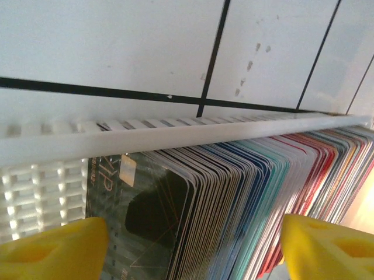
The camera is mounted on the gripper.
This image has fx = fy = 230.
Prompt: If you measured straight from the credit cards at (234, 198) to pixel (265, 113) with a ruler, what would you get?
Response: 9.9 cm

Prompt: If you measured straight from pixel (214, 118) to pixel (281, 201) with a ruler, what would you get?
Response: 5.9 cm

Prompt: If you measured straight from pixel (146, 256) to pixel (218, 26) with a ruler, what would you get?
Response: 11.1 cm

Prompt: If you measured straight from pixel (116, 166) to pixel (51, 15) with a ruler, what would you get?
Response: 5.7 cm

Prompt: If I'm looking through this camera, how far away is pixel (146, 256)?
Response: 8.6 cm

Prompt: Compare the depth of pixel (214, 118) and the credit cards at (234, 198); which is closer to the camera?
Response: The credit cards at (234, 198)

